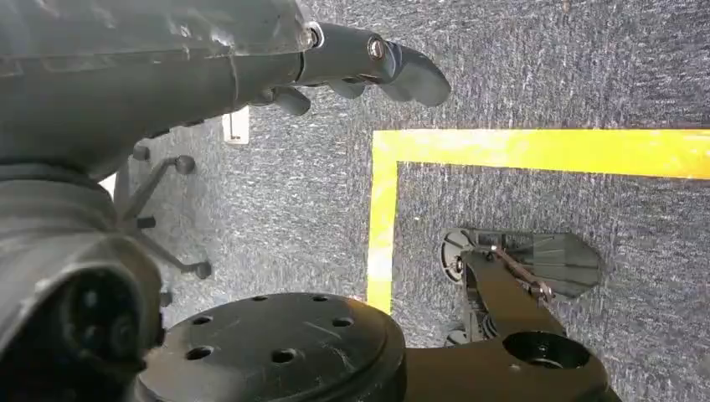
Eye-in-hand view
Query: Does the spot at column 213, row 146 appear deeper in the image than the spot at column 328, row 156? (Y/N)
Result: Y
Query: Does the spot at column 589, row 336 appear deeper in the image than the spot at column 155, row 368? (Y/N)
Result: Y
Query: Does the spot at column 445, row 162 appear deeper in the image than the spot at column 316, row 259? (Y/N)
Result: N
